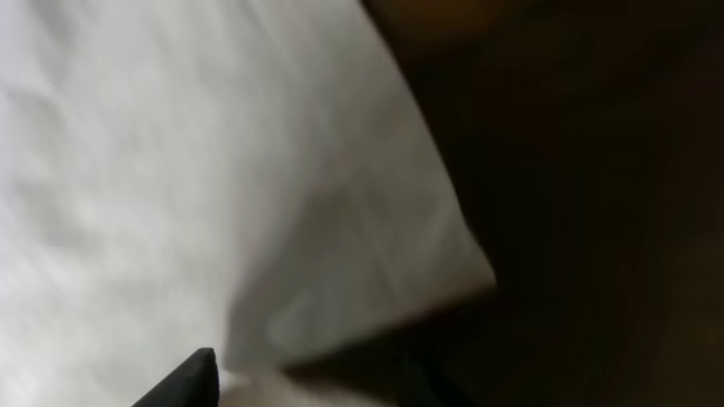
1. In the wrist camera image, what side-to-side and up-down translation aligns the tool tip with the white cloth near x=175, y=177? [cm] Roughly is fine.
The offset is 4 centimetres left and 4 centimetres up.
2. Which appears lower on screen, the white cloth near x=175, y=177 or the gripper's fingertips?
In the image, the gripper's fingertips appear lower than the white cloth near x=175, y=177.
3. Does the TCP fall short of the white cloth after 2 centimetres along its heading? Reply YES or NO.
YES
